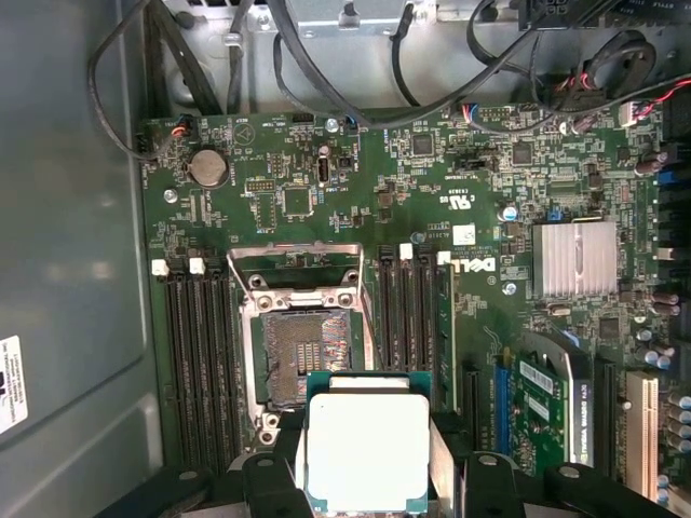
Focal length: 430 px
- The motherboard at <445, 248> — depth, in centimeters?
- 25.3 cm, roughly.
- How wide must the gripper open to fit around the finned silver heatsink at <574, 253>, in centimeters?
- Something like 4.7 cm.
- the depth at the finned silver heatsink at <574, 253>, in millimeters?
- Roughly 244 mm from the viewpoint.
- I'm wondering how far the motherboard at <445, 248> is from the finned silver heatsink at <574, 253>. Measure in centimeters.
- It's about 7.3 cm.
